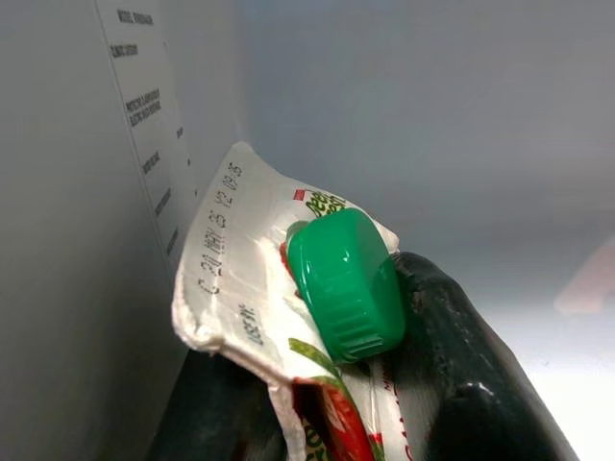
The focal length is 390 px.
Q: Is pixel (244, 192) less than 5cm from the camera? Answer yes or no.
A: no
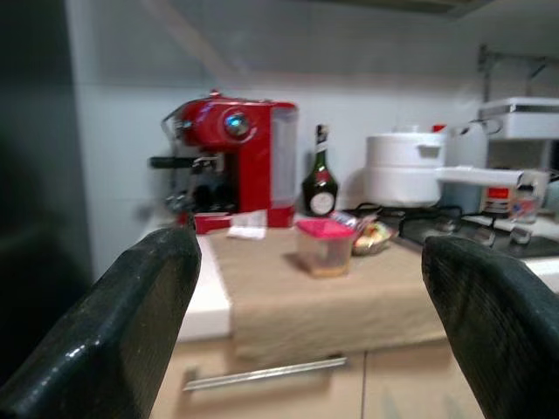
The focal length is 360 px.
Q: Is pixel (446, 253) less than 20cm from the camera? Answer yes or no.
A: yes
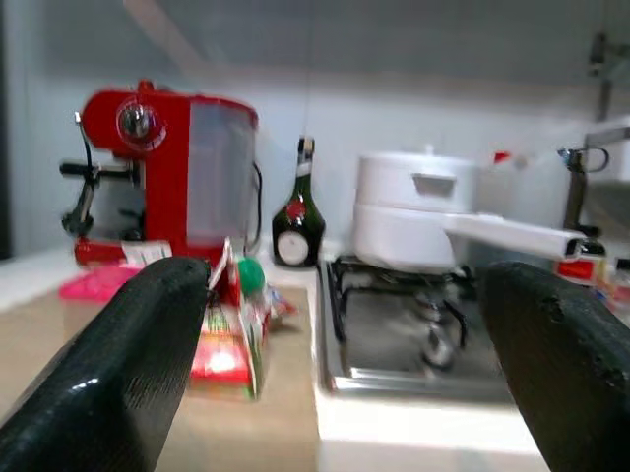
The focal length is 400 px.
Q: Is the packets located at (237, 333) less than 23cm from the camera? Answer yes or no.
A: no
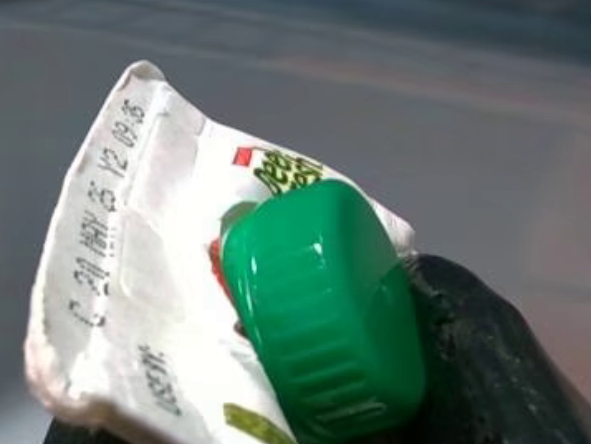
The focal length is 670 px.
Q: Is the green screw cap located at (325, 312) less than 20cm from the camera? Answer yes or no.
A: yes
